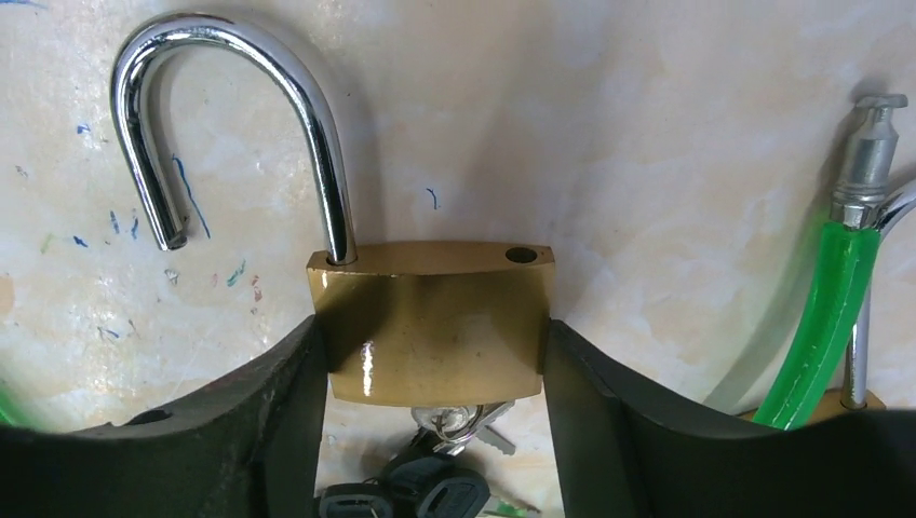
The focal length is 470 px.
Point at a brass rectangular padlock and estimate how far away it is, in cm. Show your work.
Pixel: (433, 308)
Endpoints: (318, 324), (547, 324)
Size in pixels = 547 − 318 = 229 px
True size ≈ 6.6 cm
Distance = focal length × true size ÷ size in pixels = 470 × 6.6 ÷ 229 = 13.5 cm
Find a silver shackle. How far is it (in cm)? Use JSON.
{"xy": [173, 31], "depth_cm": 10.5}
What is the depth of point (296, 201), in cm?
13.0
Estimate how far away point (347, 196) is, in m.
0.121
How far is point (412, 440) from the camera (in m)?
0.182
